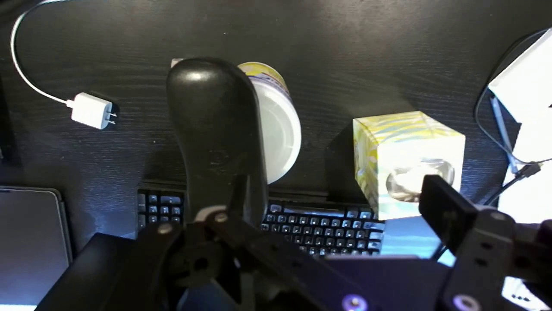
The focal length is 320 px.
Prompt: Of the white charger near (90, 110) and the black keyboard near (324, 227), which has the smaller depth? Tell me briefly.
Response: The white charger is nearer the lens.

Prompt: How much distance separates the camera from the spot at pixel (503, 163)? Tell me briefly.
Response: Roughly 56.4 cm from the viewpoint.

Prompt: Looking at this photo, what's the depth of the spot at pixel (379, 262)? Tell me briefly.
Response: Depth: 9.5 cm.

Prompt: If I drew a straight line from the spot at pixel (365, 212) to the black keyboard near (324, 227), how long would it be? Tell me briefly.
Response: That's roughly 7.6 cm.

Prompt: Estimate the camera's range to the spot at pixel (5, 223). Tell me briefly.
Response: 56.6 cm or so.

